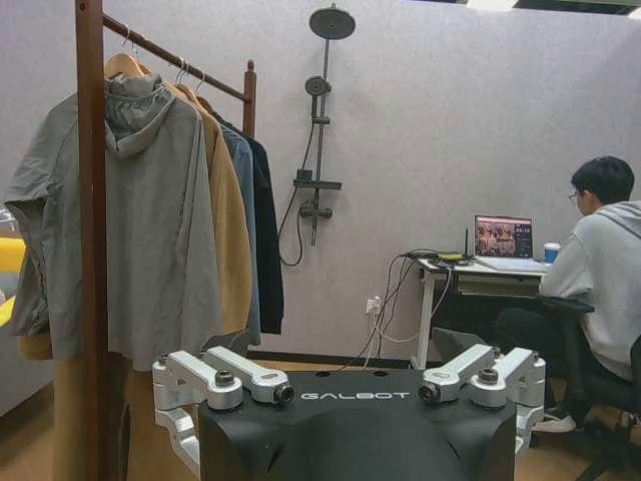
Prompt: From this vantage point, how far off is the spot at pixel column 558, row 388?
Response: 1.782 m

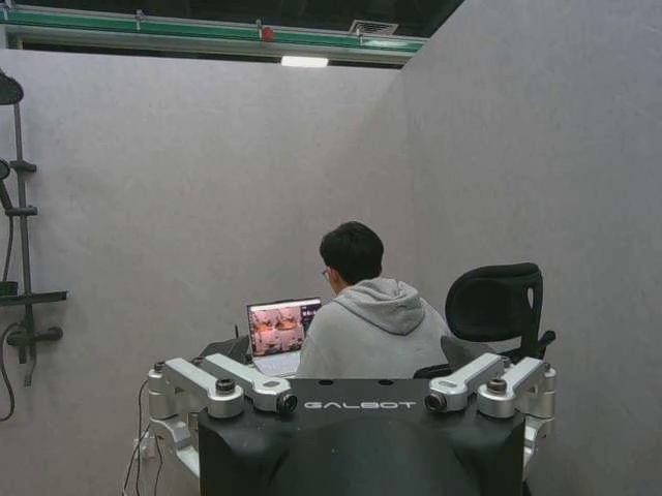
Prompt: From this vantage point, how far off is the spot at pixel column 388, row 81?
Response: 2.180 m

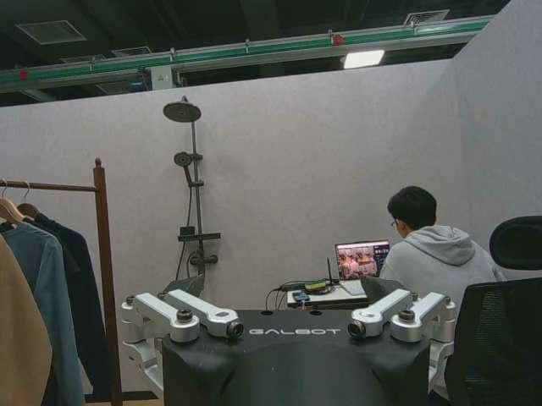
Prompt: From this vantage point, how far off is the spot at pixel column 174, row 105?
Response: 1.919 m

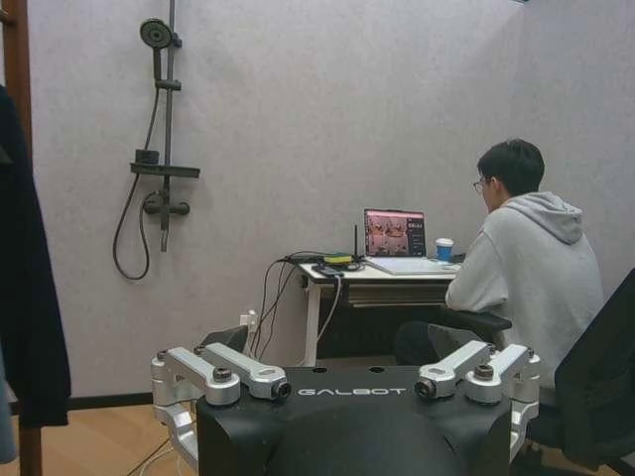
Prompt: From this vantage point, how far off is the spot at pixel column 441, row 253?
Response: 1.971 m

